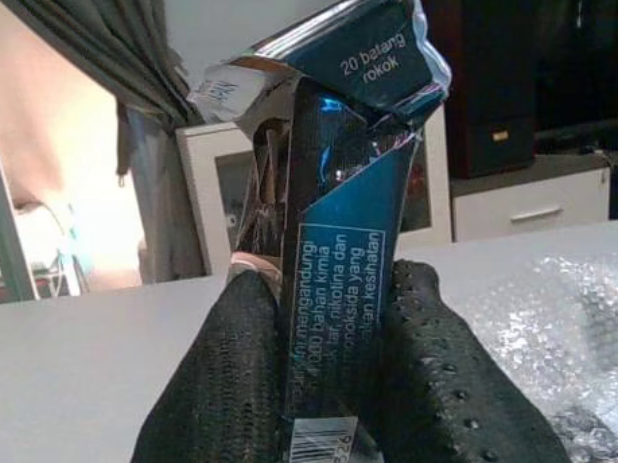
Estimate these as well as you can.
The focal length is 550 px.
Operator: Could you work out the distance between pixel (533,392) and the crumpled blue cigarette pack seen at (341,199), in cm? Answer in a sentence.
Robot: Pixel (533,392) and the crumpled blue cigarette pack seen at (341,199) sit about 23.6 cm from each other.
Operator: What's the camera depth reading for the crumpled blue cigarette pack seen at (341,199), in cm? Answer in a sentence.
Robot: Along the camera's viewing axis, the crumpled blue cigarette pack seen at (341,199) is 7.7 cm out.
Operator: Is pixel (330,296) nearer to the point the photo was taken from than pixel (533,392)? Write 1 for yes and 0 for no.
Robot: 1
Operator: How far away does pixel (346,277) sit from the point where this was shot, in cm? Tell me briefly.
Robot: Pixel (346,277) is at a depth of 7.7 cm.
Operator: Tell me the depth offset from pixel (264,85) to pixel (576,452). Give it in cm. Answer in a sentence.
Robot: The camera's distance to pixel (576,452) is greater than its distance to pixel (264,85) by 13.6 cm.
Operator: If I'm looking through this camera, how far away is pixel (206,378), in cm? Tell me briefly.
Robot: The image puts pixel (206,378) at a depth of 6.4 cm.
